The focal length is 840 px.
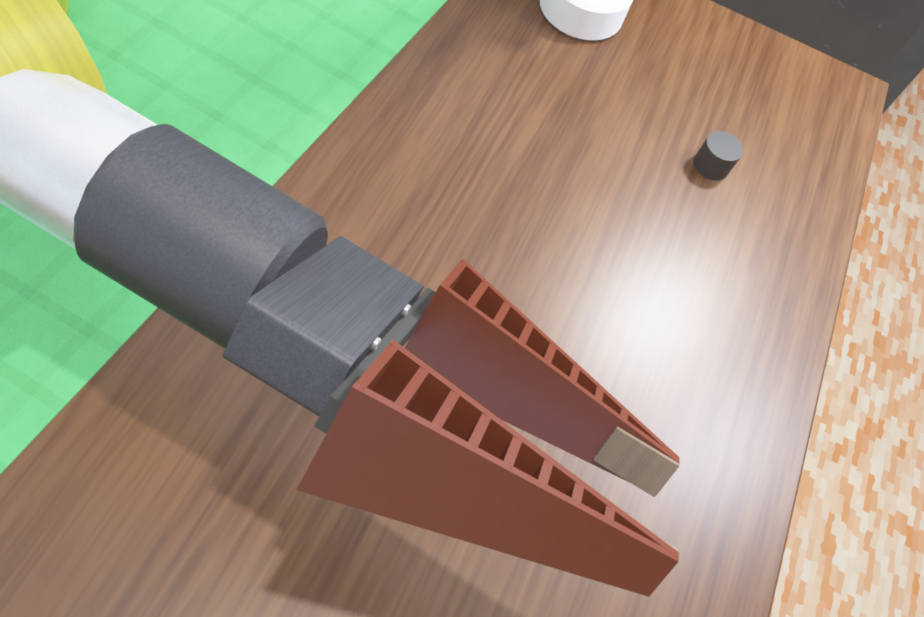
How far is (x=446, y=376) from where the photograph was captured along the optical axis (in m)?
0.333

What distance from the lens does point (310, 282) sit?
29.1cm

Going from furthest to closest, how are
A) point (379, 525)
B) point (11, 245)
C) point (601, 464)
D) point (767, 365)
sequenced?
point (767, 365) > point (11, 245) > point (379, 525) > point (601, 464)

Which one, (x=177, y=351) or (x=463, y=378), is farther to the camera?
(x=177, y=351)

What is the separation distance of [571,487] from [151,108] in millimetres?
417

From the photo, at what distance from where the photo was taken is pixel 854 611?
127.3cm

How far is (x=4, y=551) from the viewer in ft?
1.335

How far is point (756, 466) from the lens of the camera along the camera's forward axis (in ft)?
1.674

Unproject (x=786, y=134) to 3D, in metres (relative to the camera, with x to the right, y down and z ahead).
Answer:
(0.254, -0.137, 0.662)

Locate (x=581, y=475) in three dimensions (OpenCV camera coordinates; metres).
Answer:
(0.069, 0.096, 0.485)

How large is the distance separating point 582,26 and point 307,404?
479 millimetres

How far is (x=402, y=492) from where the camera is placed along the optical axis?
253mm

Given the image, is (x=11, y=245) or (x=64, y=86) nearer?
(x=64, y=86)

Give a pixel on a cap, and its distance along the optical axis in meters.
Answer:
[717, 155], 0.603 meters

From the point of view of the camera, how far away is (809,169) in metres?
0.648

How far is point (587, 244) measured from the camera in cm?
56.9

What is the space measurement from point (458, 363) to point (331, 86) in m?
0.330

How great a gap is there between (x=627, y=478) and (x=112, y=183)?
0.214 metres
